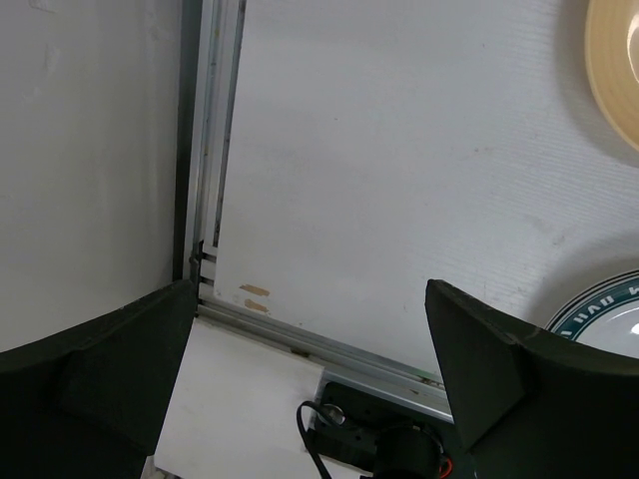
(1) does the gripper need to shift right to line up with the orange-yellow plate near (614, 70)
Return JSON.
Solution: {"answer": true}
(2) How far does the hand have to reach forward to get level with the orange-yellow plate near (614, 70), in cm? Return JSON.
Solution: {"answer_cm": 15.5}
